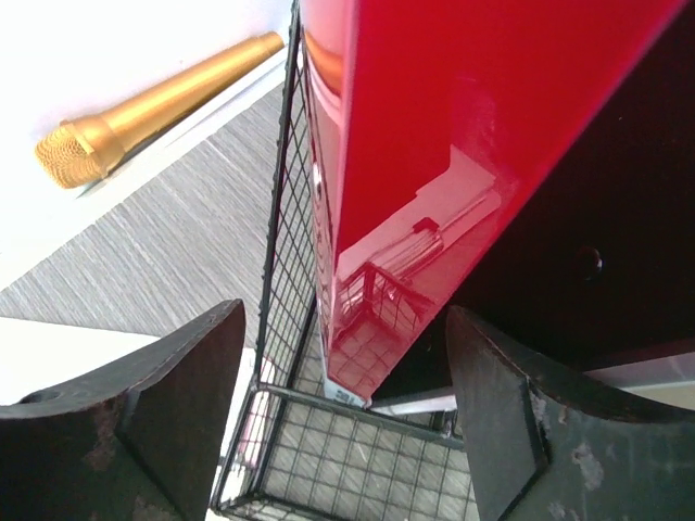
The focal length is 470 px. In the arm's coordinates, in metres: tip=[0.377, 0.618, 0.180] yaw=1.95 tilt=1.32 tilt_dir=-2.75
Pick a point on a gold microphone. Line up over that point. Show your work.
Gold microphone: at (86, 147)
Spot straight below the gripper: (342, 315)
Offset right in the picture: about -0.202 m
Offset up in the picture: about 0.177 m
Picture right, in the arm's axes = (cos(yaw), sin(yaw)) = (cos(1.95), sin(1.95)) = (-0.370, 0.929)
Picture up, in the arm's axes = (-sin(yaw), cos(yaw)) = (-0.929, -0.370)
Move = offset right * picture right + offset up * picture up = -0.202 * (-0.370, 0.929) + 0.177 * (-0.929, -0.370) = (-0.090, -0.253) m
Goal = tip + move = (0.377, 0.618) + (-0.090, -0.253) = (0.287, 0.365) m
Length of the move = sqrt((-0.090)^2 + (-0.253)^2) = 0.269 m
Lined up before the move (within 0.02 m)? 0.269 >= 0.02, so no
